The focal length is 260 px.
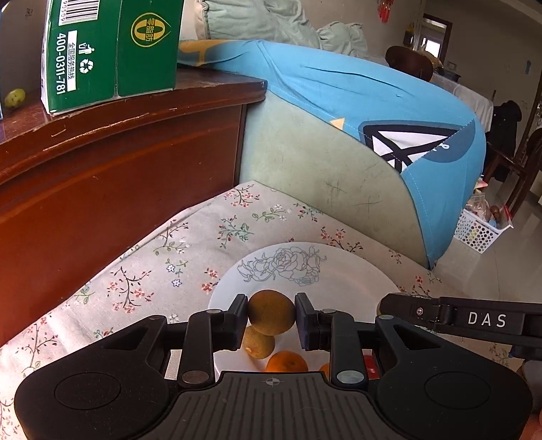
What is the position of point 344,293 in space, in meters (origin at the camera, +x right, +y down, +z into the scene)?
(0.077, 0.076, 0.263)

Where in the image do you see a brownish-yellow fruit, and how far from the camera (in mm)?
(271,316), 134 mm

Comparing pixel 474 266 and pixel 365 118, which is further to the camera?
pixel 474 266

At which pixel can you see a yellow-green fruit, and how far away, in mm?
(259, 342), 187 mm

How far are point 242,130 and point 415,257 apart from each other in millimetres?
299

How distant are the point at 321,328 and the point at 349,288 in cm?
18.2

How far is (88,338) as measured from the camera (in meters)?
0.179

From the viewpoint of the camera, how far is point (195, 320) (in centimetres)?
9.3

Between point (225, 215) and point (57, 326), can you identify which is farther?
point (225, 215)

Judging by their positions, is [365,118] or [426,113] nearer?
[426,113]

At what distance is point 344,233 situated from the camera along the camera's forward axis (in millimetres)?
331

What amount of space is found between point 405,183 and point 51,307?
41.6cm

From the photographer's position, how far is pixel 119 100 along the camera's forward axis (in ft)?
0.566

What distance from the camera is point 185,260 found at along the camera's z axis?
0.888 feet

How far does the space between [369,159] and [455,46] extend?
458.8 cm

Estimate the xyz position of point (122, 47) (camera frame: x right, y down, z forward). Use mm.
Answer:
(-112, -133, 145)

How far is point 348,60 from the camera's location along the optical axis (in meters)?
0.267

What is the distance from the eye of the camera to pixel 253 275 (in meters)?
0.260

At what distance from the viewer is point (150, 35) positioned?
0.515 ft
